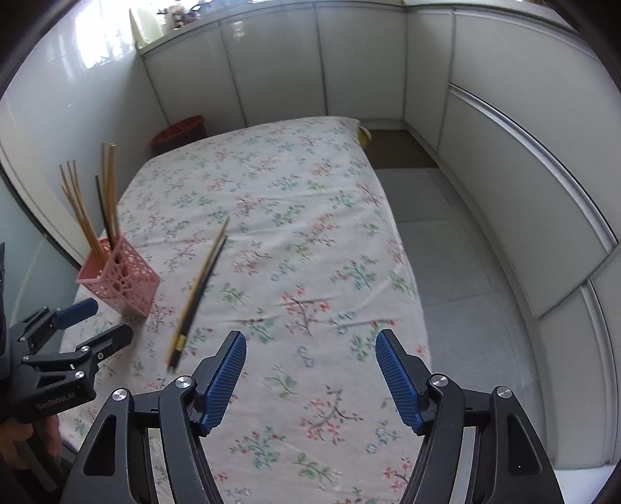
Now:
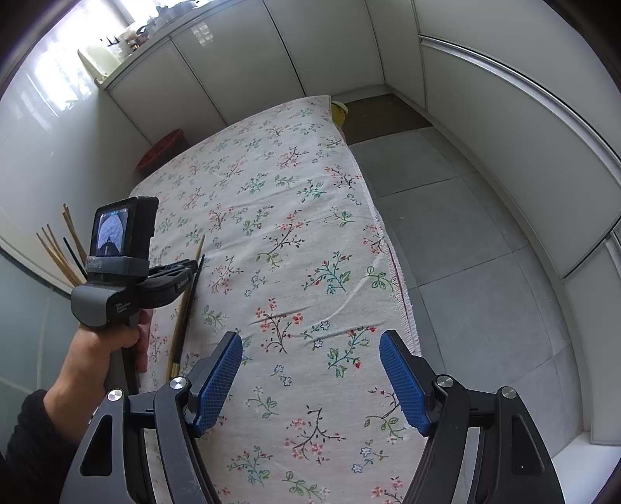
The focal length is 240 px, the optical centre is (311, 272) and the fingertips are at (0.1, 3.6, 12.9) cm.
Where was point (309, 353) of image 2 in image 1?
[333, 338]
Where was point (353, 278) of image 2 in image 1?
[378, 279]
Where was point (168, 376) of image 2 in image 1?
[171, 350]
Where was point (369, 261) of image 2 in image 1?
[391, 267]
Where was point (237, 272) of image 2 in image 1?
[265, 257]
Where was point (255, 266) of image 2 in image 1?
[284, 255]
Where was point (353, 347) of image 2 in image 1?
[375, 336]
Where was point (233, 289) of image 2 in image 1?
[258, 271]
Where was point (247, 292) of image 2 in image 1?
[274, 276]
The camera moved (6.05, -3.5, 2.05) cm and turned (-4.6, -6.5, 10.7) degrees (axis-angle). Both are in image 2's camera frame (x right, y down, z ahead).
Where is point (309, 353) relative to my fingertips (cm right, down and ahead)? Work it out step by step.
In image 1: (333, 338)
Lens distortion: small
Corrected for the turn = (333, 338) rotated by (4.6, 6.5, -10.7) degrees = (370, 311)
Parallax in x = 370 - 309 = 61 px
Pixels from centre = 370 - 311 = 59 px
Depth = (focal length × move right - pixels from centre × move ahead) / parallax = (240 × 6.05 - 59 × 2.05) / 61 = (1452 - 120.95) / 61 = 1331.05 / 61 = 21.8 cm
Right of the camera ≈ -0.3 cm
Down from the camera ≈ 7.7 cm
From the fingertips = (right, down, depth) - fingertips = (-0.3, 7.7, 21.8) - (0.1, 3.6, 12.9) = (-0.4, 4.1, 8.9) cm
Would the fingertips close on that exact spot? no
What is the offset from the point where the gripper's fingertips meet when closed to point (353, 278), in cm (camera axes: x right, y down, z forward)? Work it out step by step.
In image 1: (378, 279)
Lens distortion: small
Corrected for the turn = (378, 279) rotated by (4.6, 6.5, -10.7) degrees = (407, 244)
Parallax in x = 407 - 353 = 54 px
Pixels from centre = 407 - 311 = 96 px
Depth = (focal length × move right - pixels from centre × move ahead) / parallax = (240 × 6.05 - 96 × 2.05) / 54 = (1452 - 196.8) / 54 = 1255.2 / 54 = 23.2 cm
Right of the camera = (x - centre x) × depth / focal length = (353 - 311) × 23.2 / 240 = 4.1 cm
Down from the camera = (y - centre y) × depth / focal length = (278 - 272) × 23.2 / 240 = 0.6 cm
From the fingertips = (right, down, depth) - fingertips = (4.1, 0.6, 23.2) - (0.1, 3.6, 12.9) = (4.0, -3.0, 10.3) cm
Would the fingertips close on that exact spot? no
